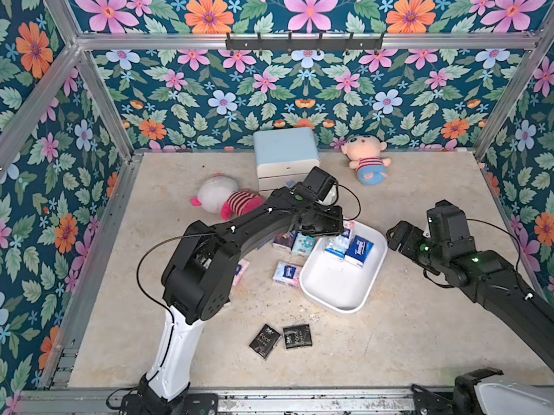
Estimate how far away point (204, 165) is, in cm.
118.7
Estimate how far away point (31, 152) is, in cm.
82.4
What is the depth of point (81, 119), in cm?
102.2
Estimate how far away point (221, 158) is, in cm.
122.1
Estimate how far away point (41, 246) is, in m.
0.863
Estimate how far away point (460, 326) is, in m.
0.873
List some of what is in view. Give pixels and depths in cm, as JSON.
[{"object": "black hook rail", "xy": [259, 44], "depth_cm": 93.9}, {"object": "black packet", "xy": [266, 337], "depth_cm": 83.0}, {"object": "black packet", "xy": [295, 336], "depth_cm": 83.3}]
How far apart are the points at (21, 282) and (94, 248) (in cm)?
25.7
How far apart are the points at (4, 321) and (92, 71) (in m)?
0.646
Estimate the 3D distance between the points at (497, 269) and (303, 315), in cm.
45.8
